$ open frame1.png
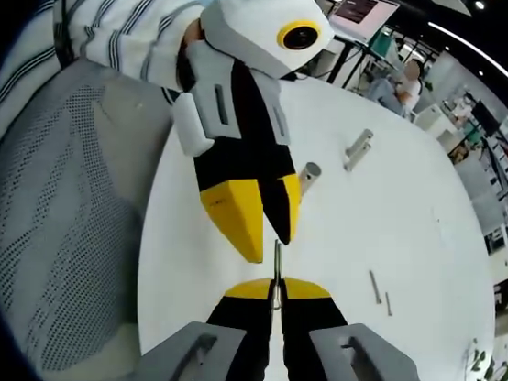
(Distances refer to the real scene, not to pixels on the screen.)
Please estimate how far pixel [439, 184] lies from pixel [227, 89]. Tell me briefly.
About 671 millimetres apart.

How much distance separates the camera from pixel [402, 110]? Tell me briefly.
Pixel [402, 110] sits about 1508 millimetres away.

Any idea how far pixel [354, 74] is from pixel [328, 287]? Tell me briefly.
Roughly 2155 millimetres.

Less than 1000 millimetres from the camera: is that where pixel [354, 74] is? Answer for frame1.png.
No.

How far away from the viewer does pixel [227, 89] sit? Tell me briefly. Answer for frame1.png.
I'd say 95 millimetres.

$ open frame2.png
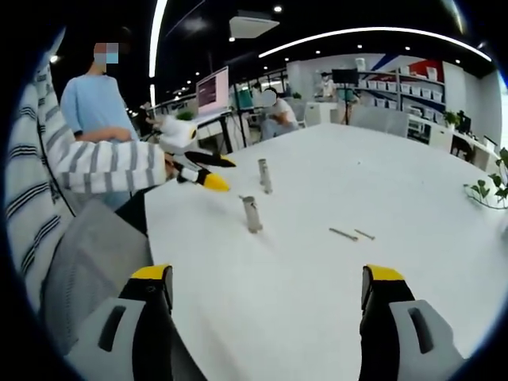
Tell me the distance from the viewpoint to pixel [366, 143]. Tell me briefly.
618 millimetres or so.

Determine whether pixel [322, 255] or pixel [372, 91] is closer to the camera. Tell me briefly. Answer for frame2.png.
Pixel [322, 255] is closer.

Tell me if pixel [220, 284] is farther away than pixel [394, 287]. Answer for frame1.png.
No.

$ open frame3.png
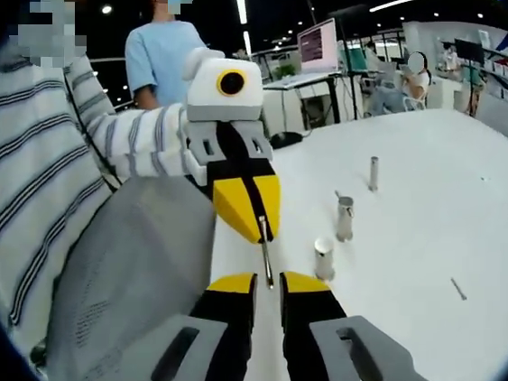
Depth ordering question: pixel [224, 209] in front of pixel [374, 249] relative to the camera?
Yes.

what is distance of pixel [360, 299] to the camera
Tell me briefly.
I'd estimate 161 millimetres.

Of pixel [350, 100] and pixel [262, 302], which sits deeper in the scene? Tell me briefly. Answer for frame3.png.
Pixel [350, 100] lies farther out.

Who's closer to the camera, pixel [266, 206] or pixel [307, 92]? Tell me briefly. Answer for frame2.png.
Pixel [266, 206] is nearer the lens.

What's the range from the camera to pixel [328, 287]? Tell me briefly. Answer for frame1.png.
About 192 millimetres.

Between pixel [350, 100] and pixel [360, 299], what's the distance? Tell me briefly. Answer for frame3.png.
About 2109 millimetres apart.

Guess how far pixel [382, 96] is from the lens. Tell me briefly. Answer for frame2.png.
That's 3247 millimetres.

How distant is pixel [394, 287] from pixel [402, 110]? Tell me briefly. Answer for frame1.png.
Estimated: 2165 millimetres.

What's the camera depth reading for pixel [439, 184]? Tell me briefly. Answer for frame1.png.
404 millimetres.

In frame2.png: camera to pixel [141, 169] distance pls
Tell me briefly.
It's roughly 287 millimetres from the lens.

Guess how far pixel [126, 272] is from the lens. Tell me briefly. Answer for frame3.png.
That's 183 millimetres.

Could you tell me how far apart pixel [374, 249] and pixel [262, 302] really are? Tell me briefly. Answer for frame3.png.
Roughly 157 millimetres.

